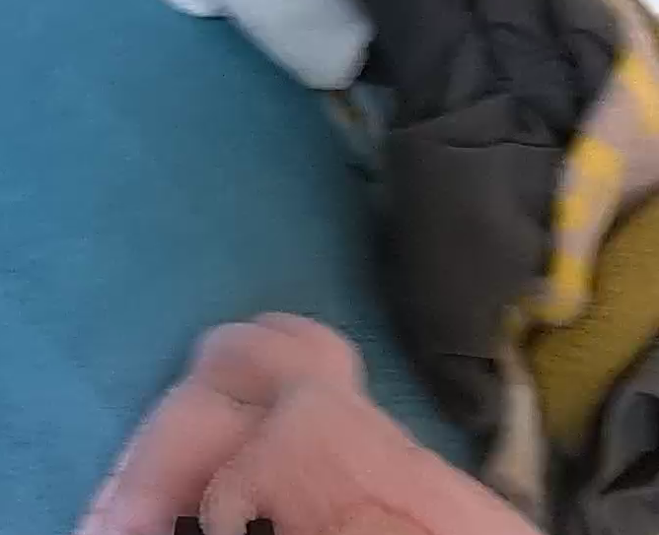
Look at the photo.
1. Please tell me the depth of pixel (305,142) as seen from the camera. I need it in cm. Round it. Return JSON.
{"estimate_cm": 27}
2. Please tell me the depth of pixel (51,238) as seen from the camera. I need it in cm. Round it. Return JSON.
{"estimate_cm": 17}
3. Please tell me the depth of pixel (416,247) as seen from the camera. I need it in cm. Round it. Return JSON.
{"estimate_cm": 25}
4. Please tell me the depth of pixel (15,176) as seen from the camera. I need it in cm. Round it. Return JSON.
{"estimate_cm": 16}
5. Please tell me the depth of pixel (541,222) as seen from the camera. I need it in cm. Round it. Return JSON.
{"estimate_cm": 26}
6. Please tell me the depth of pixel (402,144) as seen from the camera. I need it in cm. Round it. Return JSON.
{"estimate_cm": 25}
